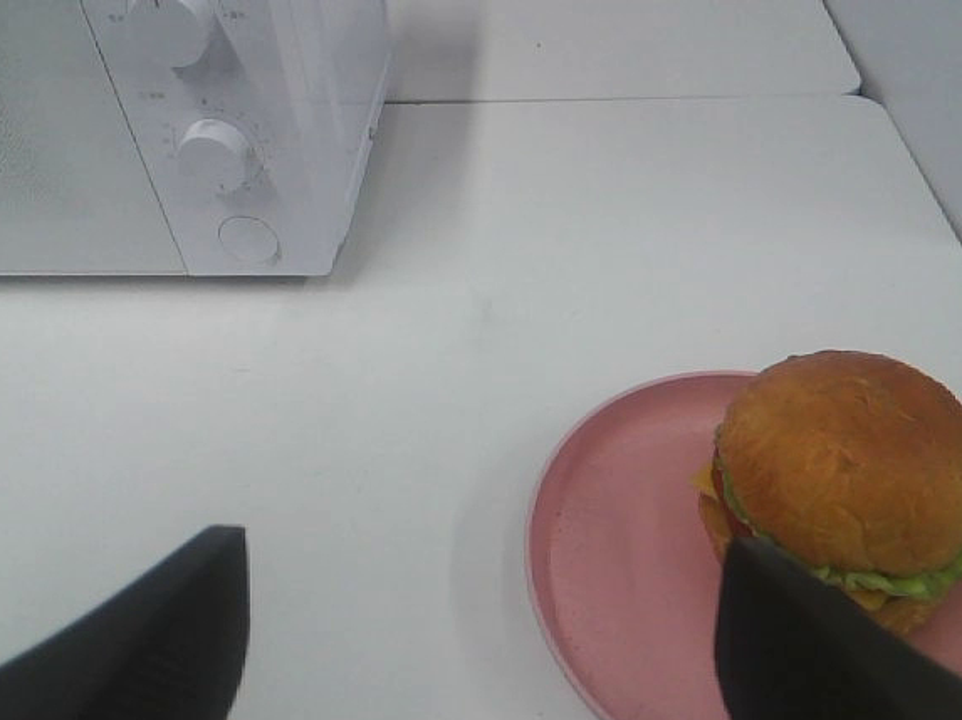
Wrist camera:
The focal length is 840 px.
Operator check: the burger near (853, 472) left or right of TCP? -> From what I can see, right.
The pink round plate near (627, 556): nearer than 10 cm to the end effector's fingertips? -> nope
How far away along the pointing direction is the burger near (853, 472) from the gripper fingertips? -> It's 168 mm.
